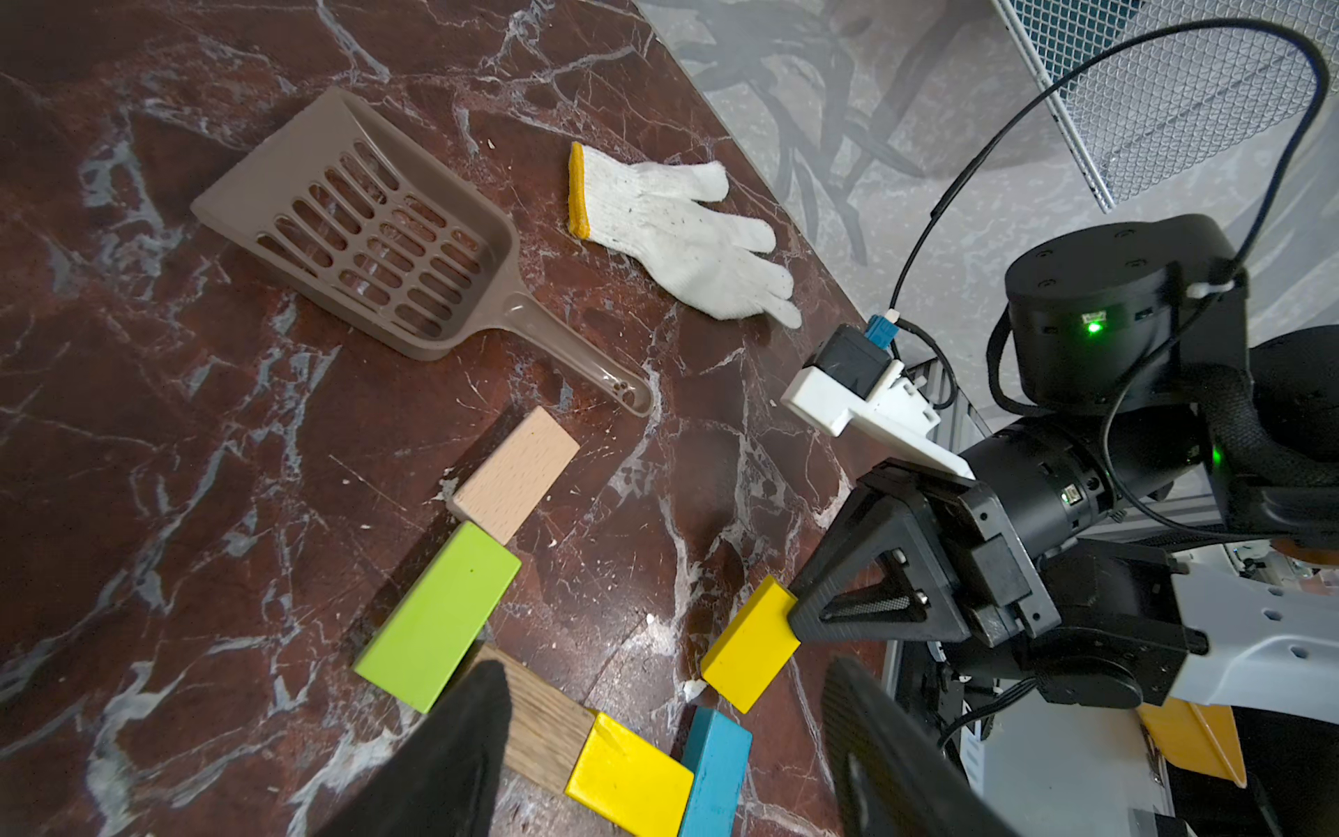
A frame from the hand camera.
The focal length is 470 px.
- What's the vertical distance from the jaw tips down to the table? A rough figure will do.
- Roughly 0.14 meters.
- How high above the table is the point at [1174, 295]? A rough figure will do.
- Roughly 0.22 meters.
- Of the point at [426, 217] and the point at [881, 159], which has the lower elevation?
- The point at [426, 217].
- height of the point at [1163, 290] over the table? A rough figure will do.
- Roughly 0.22 meters.
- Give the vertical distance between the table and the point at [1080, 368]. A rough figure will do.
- Roughly 0.18 meters.
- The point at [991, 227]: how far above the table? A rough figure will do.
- Roughly 0.12 meters.
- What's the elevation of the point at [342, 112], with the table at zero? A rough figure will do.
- Roughly 0.02 meters.
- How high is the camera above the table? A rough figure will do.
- Roughly 0.22 meters.
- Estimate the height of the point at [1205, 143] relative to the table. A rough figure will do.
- Roughly 0.26 meters.
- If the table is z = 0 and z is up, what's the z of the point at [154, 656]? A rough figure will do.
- Roughly 0.00 meters.
